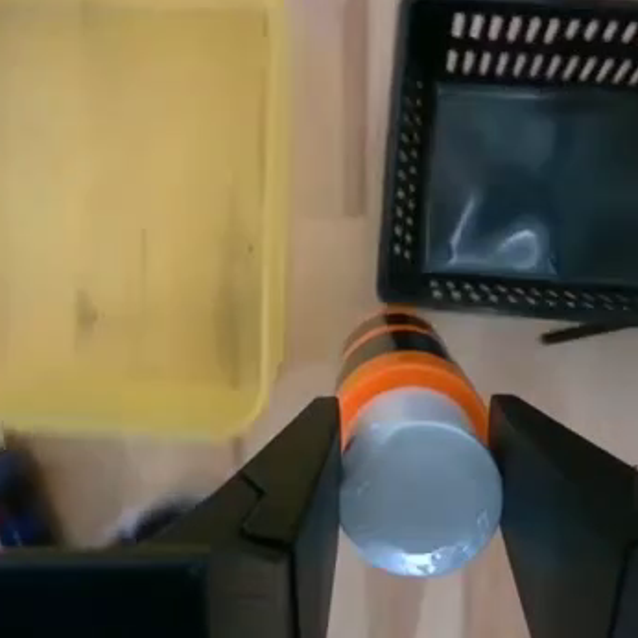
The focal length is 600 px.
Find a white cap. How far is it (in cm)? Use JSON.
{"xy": [421, 476], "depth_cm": 9.1}
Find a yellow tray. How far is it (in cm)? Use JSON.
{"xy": [32, 128], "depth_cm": 26.7}
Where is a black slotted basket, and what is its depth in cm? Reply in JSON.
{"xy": [618, 126], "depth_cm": 25.3}
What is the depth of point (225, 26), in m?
0.261
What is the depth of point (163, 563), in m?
0.034
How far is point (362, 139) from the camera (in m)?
0.261
